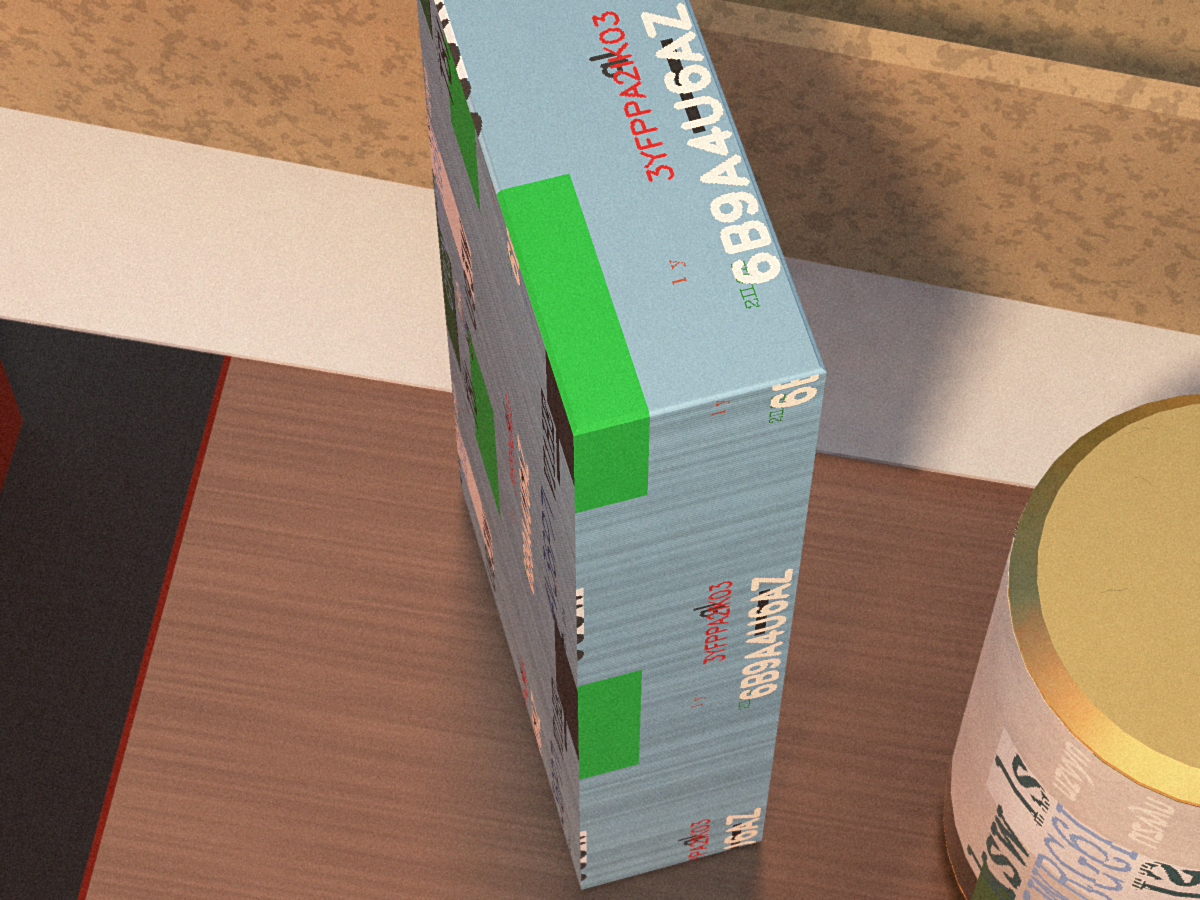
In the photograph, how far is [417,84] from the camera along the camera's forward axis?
0.598m

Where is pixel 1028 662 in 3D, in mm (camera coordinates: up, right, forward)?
(-34, 68, 466)

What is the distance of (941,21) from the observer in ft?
2.131

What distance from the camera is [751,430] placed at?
0.412 m

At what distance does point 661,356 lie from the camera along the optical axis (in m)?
0.403

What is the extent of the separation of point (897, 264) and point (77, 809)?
87.2cm

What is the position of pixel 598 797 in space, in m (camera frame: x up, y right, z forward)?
(-0.061, 0.000, 0.519)

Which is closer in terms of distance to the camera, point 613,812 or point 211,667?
point 613,812

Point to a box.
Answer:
(623, 409)

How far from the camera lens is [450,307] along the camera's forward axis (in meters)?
0.526

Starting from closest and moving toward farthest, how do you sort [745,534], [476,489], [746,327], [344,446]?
[746,327], [745,534], [476,489], [344,446]

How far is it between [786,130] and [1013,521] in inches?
3.60

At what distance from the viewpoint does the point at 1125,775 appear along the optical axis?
459 mm

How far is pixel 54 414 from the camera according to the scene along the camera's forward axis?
1505mm

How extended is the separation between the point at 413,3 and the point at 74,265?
101 millimetres

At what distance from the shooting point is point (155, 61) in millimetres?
613

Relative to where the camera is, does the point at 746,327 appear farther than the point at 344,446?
No

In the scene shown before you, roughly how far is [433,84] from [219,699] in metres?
0.165
